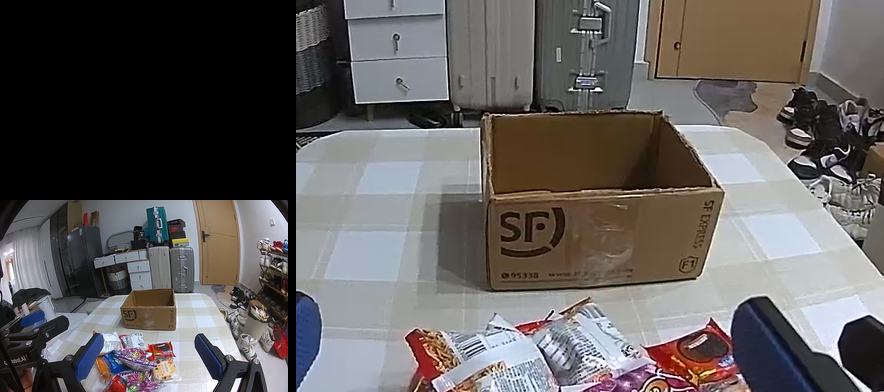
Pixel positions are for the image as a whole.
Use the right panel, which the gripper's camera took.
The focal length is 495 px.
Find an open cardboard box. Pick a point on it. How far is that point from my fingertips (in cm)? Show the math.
Where the fingertips would meet: pixel (528, 284), depth ≈ 13.1 cm
Open cardboard box: pixel (596, 204), depth ≈ 36.4 cm
Ahead = object depth − fingertip depth = 36.4 − 13.1 = 23.3 cm
Right of the fingertips ≈ 5.0 cm
Down from the fingertips ≈ 0.2 cm
Distance = √(ahead² + right² + down²) = √(23.3² + 5.0² + 0.2²) = 23.8 cm
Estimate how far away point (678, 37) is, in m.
2.500
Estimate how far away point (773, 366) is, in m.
0.078
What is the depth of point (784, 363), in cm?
7.4
